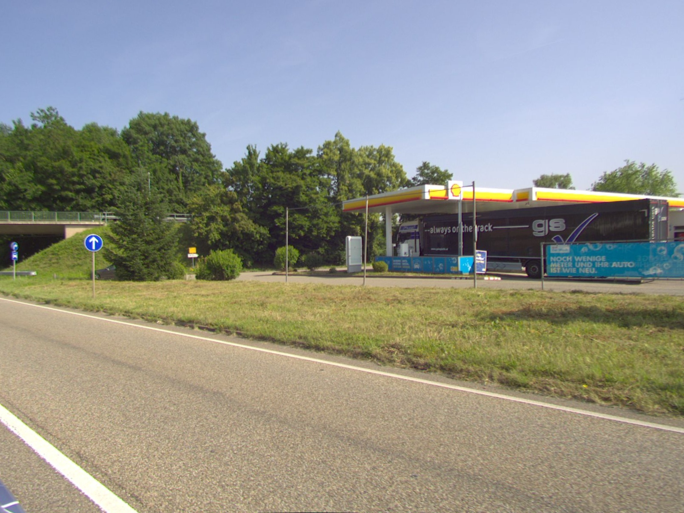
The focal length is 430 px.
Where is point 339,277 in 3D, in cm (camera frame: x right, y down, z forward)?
(-22, 140, 2956)

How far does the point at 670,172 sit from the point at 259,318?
8171 centimetres

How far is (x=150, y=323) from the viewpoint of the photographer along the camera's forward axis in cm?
1052

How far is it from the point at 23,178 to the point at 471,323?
208ft

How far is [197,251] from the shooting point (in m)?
48.1

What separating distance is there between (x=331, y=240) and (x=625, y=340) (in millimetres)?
47682

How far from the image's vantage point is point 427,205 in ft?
101

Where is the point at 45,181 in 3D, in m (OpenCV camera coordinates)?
(-39.69, -9.74, 54.54)

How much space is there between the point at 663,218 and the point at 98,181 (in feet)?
198

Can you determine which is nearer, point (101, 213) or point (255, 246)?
point (255, 246)

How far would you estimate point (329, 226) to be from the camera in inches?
1854

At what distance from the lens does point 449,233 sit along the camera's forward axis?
2961 centimetres

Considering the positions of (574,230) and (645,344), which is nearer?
(645,344)

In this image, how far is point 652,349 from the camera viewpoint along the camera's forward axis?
20.2 ft

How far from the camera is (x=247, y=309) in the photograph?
11.1 meters

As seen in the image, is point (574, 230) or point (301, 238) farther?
point (301, 238)

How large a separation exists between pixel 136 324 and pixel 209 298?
4121mm

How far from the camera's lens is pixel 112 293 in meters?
17.0

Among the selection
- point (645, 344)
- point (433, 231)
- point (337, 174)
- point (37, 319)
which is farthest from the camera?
point (337, 174)

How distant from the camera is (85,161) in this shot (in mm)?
56695

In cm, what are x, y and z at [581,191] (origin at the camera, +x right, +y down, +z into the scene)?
(1781, -470, 3319)

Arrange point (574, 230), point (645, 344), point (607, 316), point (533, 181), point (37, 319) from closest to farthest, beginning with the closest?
1. point (645, 344)
2. point (607, 316)
3. point (37, 319)
4. point (574, 230)
5. point (533, 181)

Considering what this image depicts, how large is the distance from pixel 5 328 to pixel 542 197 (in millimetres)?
30801
